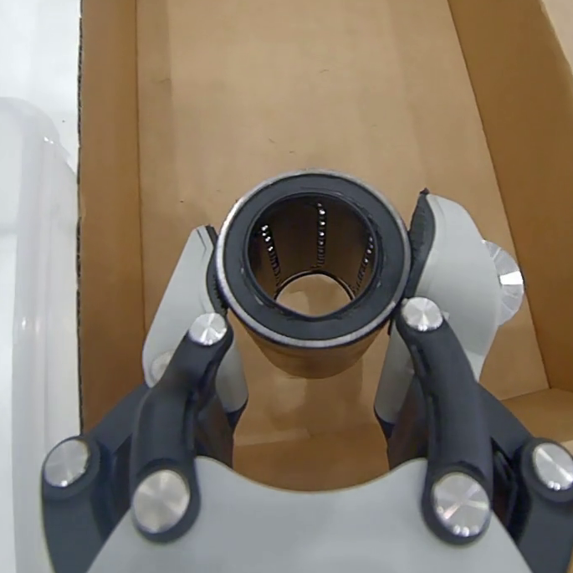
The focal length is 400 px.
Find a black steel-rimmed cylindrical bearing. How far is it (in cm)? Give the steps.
Location: (243, 294)
Endpoints: (255, 188), (372, 335)
Size in the image = sqrt((372 - 255)^2 + (335 - 188)^2) = 188 px
Actual size ≈ 5.1 cm
Depth = focal length * actual size / size in the image = 400 * 5.1 / 188 = 10.9 cm
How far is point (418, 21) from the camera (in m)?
0.26
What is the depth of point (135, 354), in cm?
17.4
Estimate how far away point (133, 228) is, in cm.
19.4
